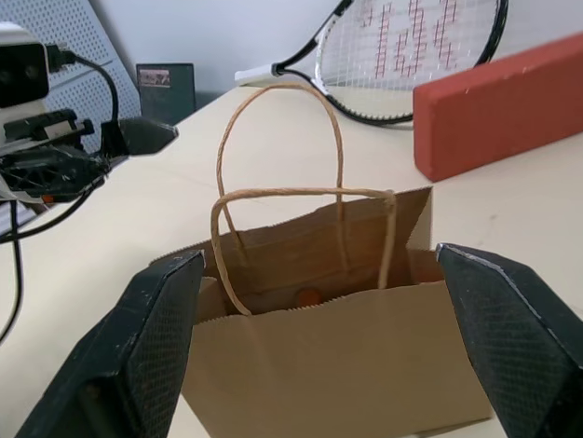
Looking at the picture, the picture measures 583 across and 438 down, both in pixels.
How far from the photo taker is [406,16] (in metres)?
0.604

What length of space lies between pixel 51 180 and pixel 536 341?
25.0cm

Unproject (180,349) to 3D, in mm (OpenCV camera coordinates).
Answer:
(-24, 28, 80)

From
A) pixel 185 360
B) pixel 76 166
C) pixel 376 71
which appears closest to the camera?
pixel 185 360

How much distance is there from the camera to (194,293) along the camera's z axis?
0.301 ft

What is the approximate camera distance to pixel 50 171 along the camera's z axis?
217mm

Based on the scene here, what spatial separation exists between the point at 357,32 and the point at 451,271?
66.8cm

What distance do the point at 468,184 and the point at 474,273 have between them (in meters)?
0.403

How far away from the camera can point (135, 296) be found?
70 mm

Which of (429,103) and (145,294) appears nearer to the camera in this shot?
(145,294)

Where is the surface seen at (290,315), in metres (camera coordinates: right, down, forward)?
(-0.001, 0.046, 0.178)

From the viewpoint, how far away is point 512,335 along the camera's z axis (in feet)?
0.230

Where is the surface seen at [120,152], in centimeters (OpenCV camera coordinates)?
(-12.8, -5.0, 27.3)

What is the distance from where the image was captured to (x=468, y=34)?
558 mm

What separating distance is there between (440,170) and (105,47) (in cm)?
116.2

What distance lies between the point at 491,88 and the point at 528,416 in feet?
1.399

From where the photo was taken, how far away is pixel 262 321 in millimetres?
179

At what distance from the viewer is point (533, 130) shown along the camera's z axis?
44.9 centimetres

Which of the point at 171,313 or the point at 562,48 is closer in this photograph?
the point at 171,313

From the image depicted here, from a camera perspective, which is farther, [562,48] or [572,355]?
[562,48]

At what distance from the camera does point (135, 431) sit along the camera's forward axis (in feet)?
0.201

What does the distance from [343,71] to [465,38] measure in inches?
8.68

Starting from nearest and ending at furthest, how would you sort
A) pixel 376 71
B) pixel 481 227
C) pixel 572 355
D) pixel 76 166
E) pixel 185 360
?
pixel 572 355
pixel 185 360
pixel 76 166
pixel 481 227
pixel 376 71
